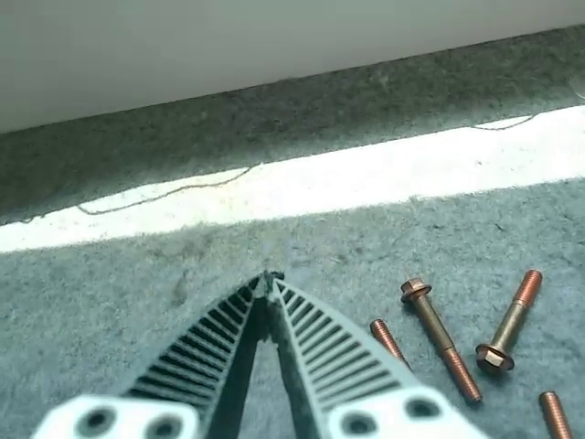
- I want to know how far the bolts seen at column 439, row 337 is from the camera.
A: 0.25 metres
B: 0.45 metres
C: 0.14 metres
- A: 0.25 metres
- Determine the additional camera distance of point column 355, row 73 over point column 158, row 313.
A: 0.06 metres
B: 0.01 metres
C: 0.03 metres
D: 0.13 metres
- D: 0.13 metres
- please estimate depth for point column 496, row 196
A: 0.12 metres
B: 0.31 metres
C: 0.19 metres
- B: 0.31 metres
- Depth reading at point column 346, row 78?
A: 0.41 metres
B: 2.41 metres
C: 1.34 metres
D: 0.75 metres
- A: 0.41 metres
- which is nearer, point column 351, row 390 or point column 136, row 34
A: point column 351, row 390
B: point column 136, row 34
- A: point column 351, row 390
